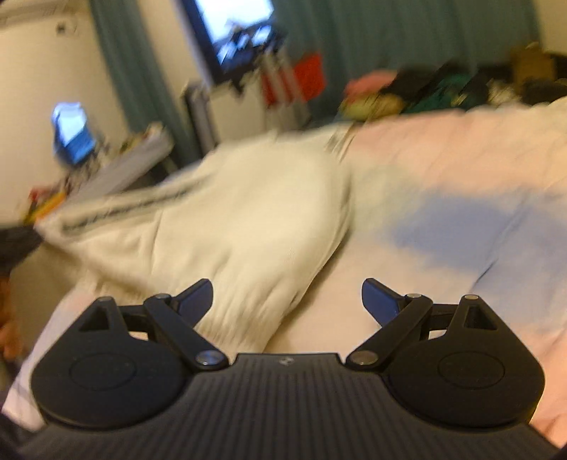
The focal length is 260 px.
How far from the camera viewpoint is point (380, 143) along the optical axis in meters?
0.506

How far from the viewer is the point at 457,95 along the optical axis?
0.921 m

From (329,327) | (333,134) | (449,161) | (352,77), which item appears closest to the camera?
(329,327)

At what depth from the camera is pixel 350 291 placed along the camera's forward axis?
0.262 m

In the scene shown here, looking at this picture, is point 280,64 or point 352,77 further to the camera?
point 352,77

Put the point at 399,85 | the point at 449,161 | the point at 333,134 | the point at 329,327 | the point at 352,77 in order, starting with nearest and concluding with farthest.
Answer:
1. the point at 329,327
2. the point at 449,161
3. the point at 333,134
4. the point at 399,85
5. the point at 352,77

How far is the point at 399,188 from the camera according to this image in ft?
1.253

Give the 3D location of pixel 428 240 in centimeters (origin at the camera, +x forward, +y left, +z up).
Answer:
(28.0, -16.5, -2.1)

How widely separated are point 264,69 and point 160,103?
108.6 cm

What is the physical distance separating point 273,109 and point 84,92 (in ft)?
5.069

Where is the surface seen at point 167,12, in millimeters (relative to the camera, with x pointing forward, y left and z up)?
(1310, 903, 1546)

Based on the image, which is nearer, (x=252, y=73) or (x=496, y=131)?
(x=496, y=131)

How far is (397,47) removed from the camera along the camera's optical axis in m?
1.226

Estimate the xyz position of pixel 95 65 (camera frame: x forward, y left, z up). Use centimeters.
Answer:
(140.3, 157.7, 127.2)

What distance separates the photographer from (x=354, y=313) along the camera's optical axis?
0.783ft

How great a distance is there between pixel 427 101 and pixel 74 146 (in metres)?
2.162

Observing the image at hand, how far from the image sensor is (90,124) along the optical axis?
1.438 metres

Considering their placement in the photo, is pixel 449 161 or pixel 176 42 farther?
pixel 176 42

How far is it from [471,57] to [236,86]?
1601 mm

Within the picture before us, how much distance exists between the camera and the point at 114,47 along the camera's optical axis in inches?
54.06

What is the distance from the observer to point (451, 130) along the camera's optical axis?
456mm

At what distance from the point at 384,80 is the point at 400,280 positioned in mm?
1331

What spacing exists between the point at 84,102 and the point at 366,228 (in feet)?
7.023
